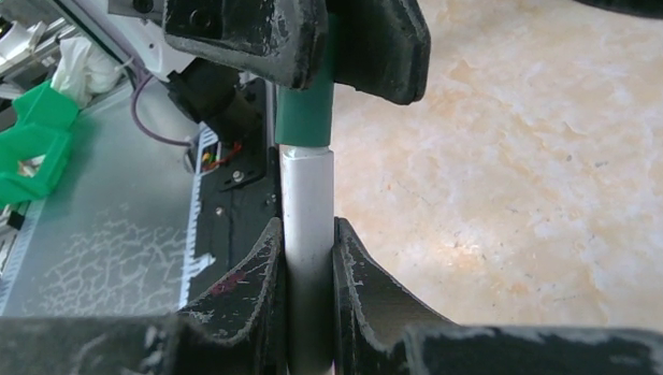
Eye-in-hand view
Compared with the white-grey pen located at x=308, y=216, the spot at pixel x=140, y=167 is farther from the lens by 61.6cm.
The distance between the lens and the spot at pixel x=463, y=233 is 41.9cm.
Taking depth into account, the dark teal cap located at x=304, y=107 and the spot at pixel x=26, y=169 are 95.9cm apart.
